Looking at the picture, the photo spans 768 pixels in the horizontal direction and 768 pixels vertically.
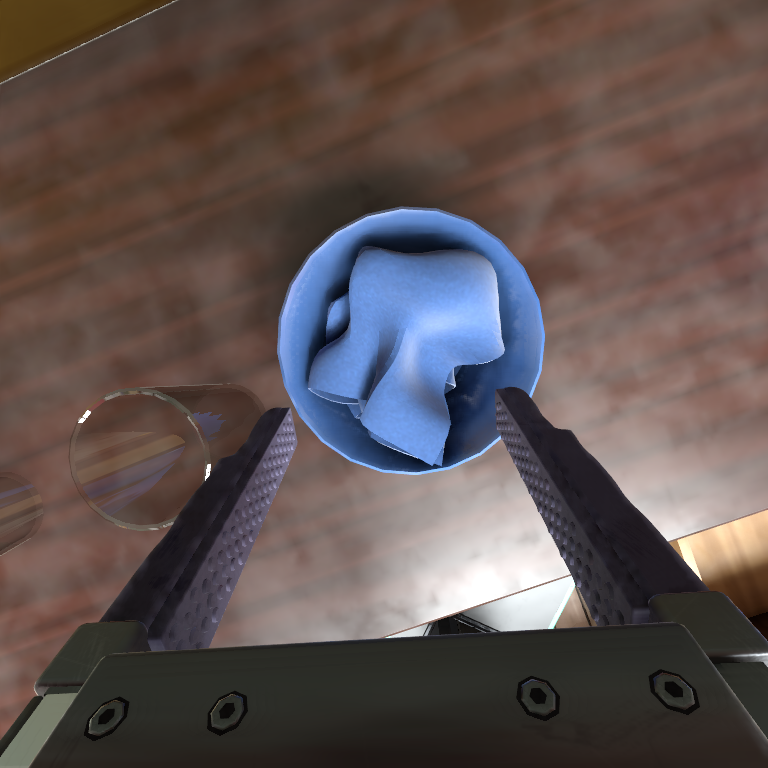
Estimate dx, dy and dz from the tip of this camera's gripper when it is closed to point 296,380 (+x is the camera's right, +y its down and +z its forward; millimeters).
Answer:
(-58, -15, 91)

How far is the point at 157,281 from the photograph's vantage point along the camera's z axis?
0.314 metres

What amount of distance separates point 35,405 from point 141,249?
0.149 metres

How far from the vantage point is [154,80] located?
30.2cm

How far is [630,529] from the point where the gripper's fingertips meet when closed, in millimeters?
96

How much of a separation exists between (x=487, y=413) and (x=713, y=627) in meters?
0.203

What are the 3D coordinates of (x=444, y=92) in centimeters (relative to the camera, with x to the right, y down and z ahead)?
(4.3, -20.5, 29.3)

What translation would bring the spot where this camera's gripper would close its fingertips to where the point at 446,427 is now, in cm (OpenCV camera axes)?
(3.3, 1.3, 7.8)

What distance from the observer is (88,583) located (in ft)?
1.103

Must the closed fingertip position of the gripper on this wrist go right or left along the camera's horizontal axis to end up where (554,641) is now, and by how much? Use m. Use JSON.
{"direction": "right", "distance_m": 0.018}

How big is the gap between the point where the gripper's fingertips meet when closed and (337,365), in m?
0.091

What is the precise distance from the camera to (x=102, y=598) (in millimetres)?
337

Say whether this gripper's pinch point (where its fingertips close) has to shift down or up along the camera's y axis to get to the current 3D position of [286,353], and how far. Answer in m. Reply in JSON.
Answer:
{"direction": "up", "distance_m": 0.032}

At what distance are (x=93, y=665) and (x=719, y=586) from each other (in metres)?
0.655

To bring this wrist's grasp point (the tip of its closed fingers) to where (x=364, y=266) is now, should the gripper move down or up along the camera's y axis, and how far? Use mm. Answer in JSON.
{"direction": "up", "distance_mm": 80}

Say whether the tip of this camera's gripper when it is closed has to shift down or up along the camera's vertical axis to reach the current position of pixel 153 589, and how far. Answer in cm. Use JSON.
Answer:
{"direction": "down", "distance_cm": 2.8}

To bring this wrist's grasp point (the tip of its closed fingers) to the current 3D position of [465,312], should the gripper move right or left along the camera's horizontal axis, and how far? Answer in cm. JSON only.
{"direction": "right", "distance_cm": 4.2}

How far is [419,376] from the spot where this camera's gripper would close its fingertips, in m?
0.097

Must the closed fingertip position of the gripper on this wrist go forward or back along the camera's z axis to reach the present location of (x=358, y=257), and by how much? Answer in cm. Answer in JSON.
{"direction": "forward", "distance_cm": 7.2}

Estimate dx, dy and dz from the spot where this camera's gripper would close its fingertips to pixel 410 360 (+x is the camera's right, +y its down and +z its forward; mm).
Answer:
(12, -27, 87)
